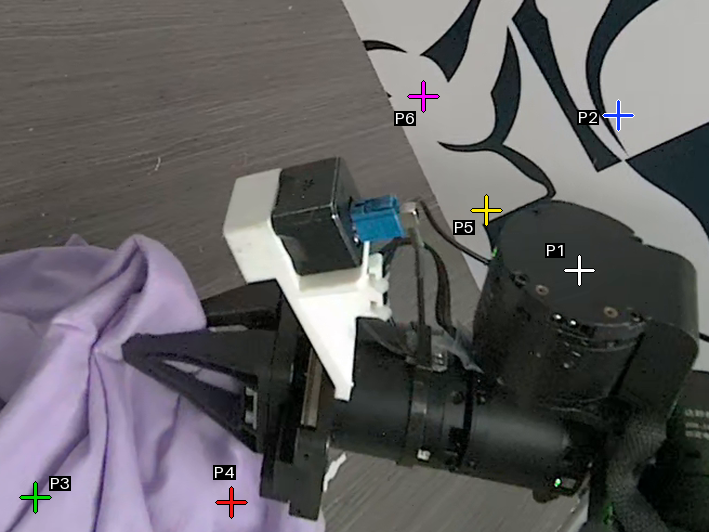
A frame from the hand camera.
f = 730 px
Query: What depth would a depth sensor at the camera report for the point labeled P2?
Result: ~28.7 inches.
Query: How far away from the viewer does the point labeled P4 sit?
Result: ~14.2 inches.
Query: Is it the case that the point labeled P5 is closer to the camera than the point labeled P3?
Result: No.
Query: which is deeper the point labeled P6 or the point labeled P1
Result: The point labeled P6.
